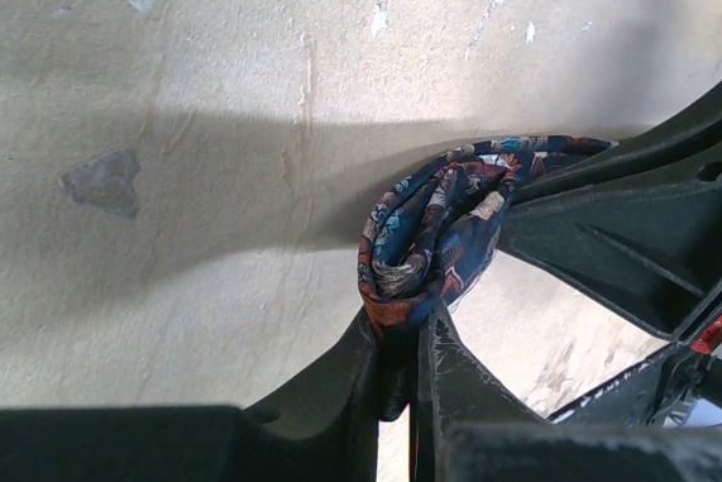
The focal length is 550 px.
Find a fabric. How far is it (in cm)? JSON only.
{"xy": [431, 230], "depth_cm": 14.2}
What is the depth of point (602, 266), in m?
0.197
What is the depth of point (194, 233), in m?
0.145
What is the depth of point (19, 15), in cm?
10.4
